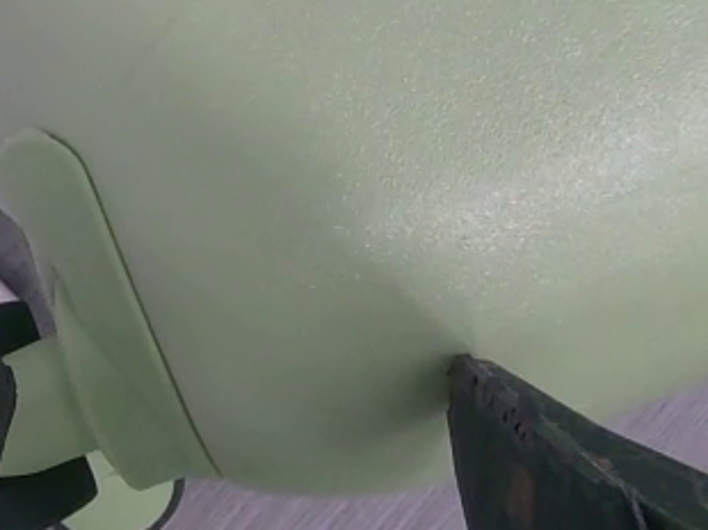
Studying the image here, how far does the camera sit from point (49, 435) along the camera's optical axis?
168mm

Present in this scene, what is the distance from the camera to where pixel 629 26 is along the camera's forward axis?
154mm

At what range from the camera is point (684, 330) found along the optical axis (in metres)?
0.164

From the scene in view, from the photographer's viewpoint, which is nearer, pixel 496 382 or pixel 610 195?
pixel 496 382

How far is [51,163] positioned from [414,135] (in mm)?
64

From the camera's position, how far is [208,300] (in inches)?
5.99

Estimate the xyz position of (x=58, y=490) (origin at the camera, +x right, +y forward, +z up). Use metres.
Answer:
(-0.063, 0.186, -0.048)

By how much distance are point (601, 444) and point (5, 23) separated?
0.402 feet

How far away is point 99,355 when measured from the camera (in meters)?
0.160

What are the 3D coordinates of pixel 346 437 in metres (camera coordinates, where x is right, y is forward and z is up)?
(-0.002, 0.159, -0.030)

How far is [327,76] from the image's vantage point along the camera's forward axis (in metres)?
0.149

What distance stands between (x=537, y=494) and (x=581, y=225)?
0.190 feet

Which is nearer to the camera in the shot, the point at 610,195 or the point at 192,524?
the point at 610,195

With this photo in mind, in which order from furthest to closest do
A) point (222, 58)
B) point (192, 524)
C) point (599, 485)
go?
1. point (192, 524)
2. point (222, 58)
3. point (599, 485)

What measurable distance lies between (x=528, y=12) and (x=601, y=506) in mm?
90

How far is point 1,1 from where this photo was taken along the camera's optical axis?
0.156 meters

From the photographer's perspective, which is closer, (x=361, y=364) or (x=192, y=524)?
(x=361, y=364)

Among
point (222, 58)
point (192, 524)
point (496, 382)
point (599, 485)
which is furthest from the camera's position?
point (192, 524)

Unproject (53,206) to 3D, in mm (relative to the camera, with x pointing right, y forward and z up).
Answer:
(-54, 156, 10)

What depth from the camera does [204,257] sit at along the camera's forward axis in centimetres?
15.1

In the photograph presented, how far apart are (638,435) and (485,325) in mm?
254

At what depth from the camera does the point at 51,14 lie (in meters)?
0.152

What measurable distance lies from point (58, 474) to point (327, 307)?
77 mm
